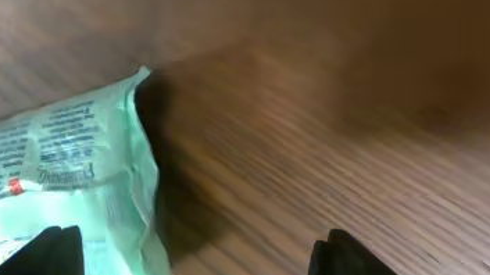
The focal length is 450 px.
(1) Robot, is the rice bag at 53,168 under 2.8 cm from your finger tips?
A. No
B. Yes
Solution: A
